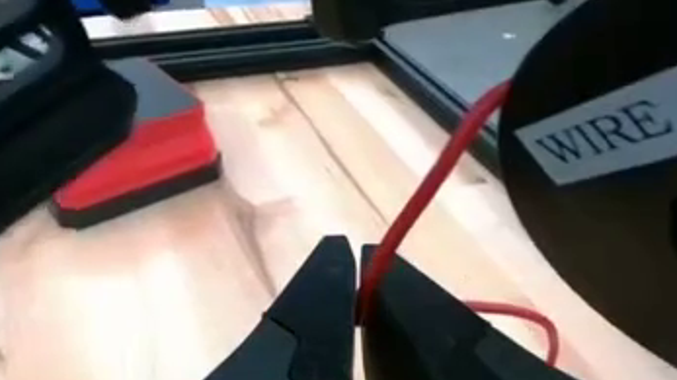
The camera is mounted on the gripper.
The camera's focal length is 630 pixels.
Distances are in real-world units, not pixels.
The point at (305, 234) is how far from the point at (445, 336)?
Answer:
31.1 centimetres
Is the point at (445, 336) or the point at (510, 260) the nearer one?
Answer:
The point at (445, 336)
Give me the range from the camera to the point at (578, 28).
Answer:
6.1 centimetres
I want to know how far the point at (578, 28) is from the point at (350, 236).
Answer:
32.5 centimetres
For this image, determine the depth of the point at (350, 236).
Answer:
38.3 centimetres
